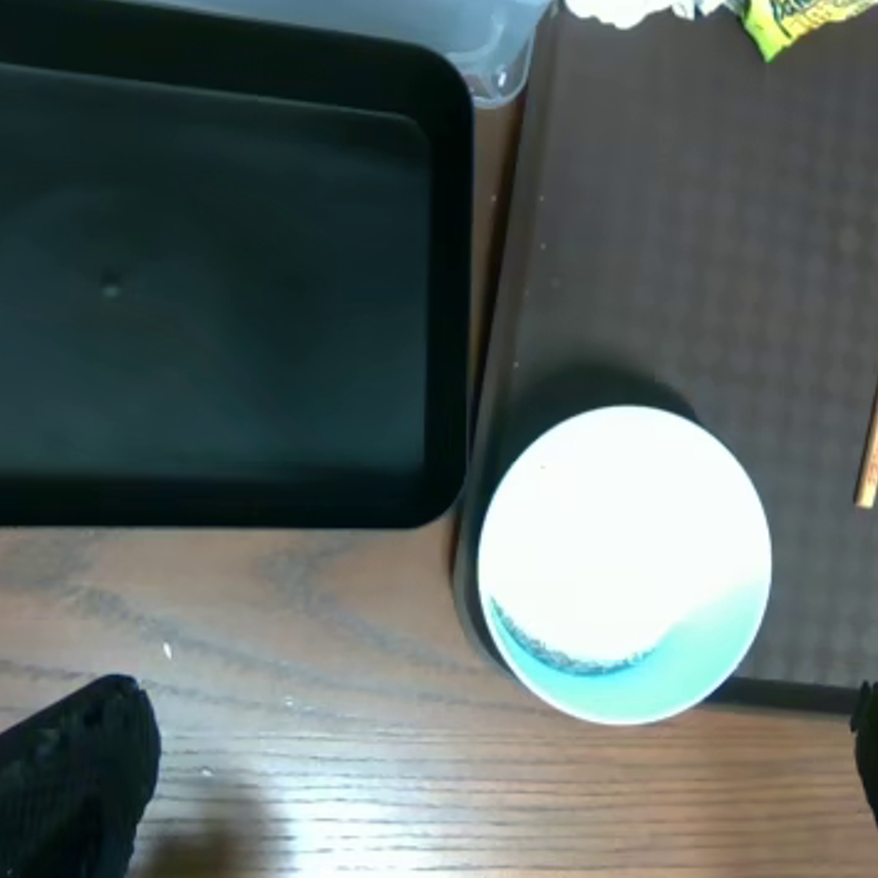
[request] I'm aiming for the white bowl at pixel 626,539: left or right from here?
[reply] right
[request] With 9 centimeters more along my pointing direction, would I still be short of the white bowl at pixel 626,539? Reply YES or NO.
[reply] YES.
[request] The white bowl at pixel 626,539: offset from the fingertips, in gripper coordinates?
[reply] 5.3 centimeters to the right, 11.9 centimeters down, 21.7 centimeters forward.
